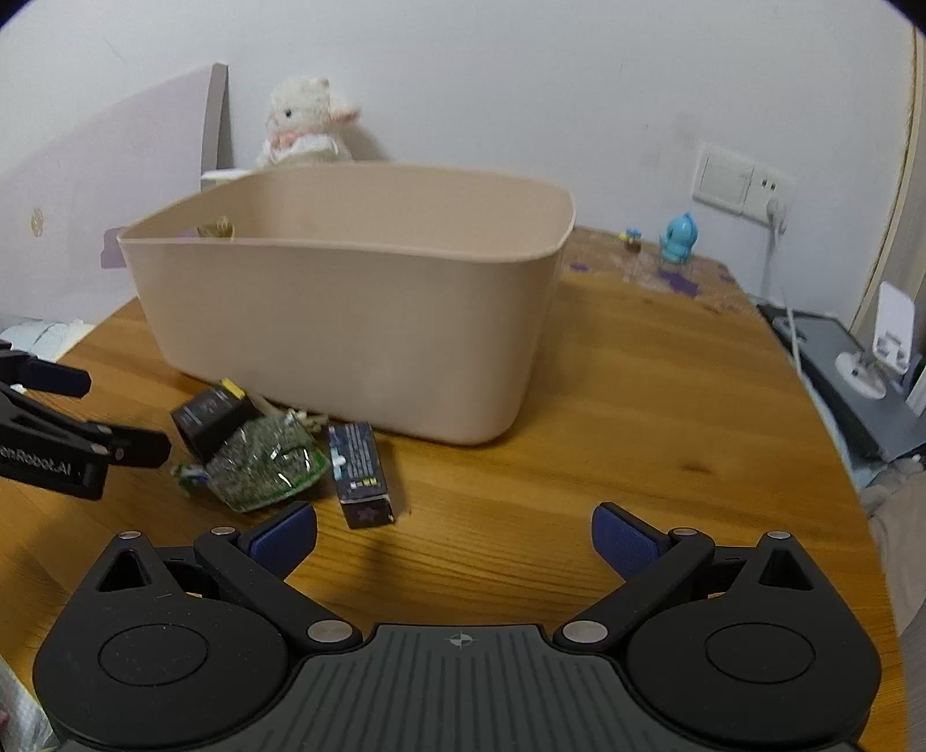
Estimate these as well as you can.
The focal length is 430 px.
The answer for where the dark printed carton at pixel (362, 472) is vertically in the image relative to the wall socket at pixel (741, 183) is down.
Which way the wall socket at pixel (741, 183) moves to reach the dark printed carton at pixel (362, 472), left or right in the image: left.
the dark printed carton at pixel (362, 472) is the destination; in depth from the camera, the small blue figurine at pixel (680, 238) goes closer
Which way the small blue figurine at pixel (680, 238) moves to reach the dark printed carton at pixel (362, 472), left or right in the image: left.
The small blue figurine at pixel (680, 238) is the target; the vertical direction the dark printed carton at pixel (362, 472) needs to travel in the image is up.
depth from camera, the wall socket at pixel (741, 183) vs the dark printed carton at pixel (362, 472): farther
